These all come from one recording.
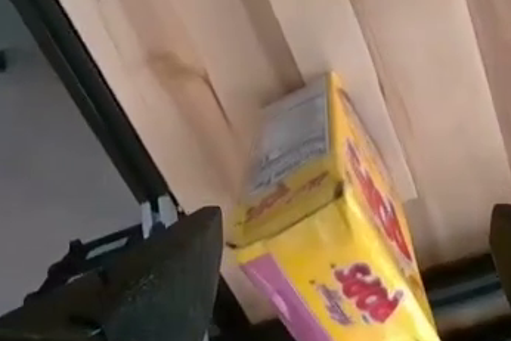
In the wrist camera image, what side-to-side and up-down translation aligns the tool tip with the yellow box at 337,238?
Just 0.005 meters to the left and 0.019 meters down.
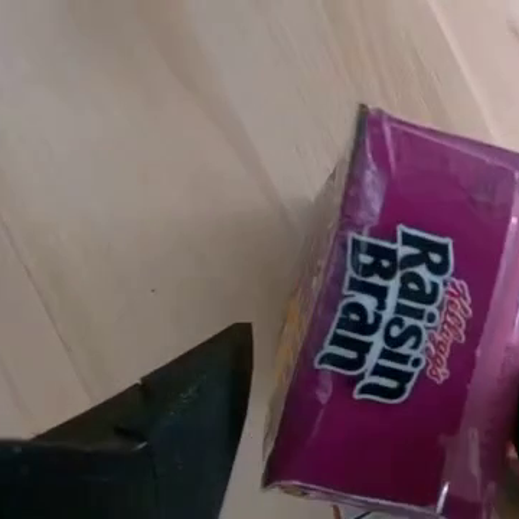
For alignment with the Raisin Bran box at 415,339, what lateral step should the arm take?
Maybe 0.005 meters to the right.
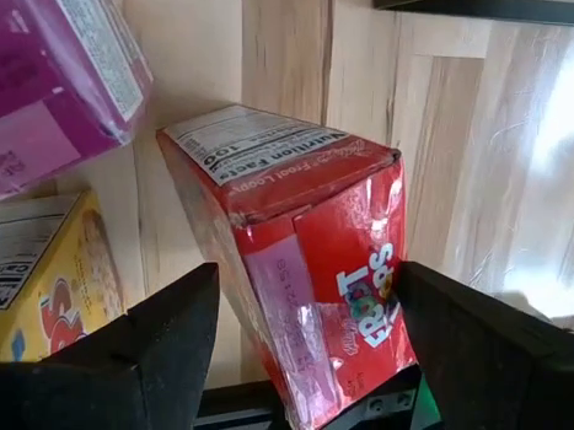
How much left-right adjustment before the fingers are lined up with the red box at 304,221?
Roughly 0.004 meters to the left for the red box at 304,221.
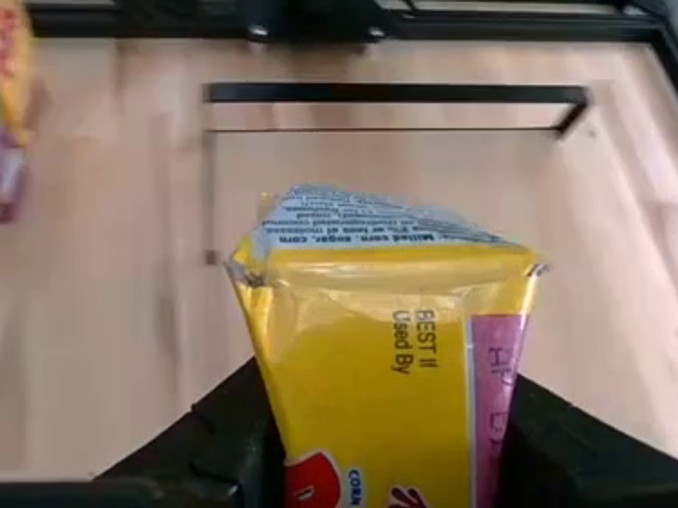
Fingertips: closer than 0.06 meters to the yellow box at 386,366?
Yes.
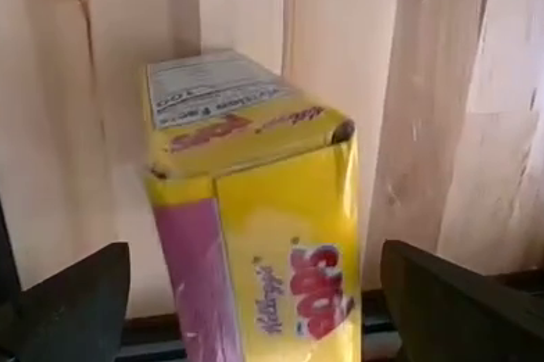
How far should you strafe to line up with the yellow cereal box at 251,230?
Maybe 0.004 meters to the left.
